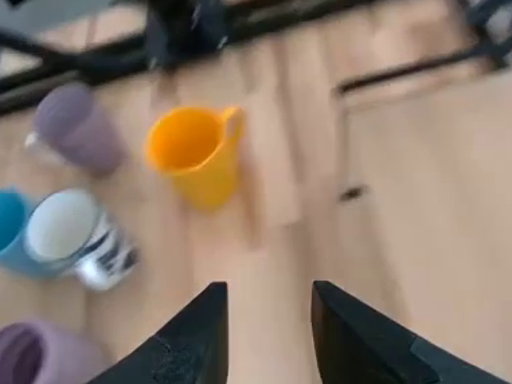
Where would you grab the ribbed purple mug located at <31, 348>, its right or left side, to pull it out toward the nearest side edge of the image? Left
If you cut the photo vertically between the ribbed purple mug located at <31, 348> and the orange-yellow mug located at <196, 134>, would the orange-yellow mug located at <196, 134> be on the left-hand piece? No
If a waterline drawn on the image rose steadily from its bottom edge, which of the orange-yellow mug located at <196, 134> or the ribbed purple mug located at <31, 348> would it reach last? The orange-yellow mug
